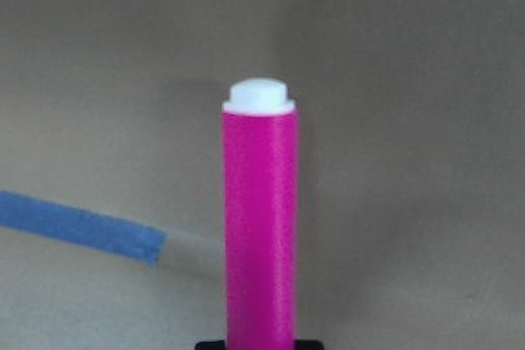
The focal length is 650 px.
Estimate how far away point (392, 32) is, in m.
0.144
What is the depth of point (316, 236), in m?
0.161
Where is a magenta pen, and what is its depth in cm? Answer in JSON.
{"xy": [258, 112], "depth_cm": 12.9}
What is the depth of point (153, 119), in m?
0.158
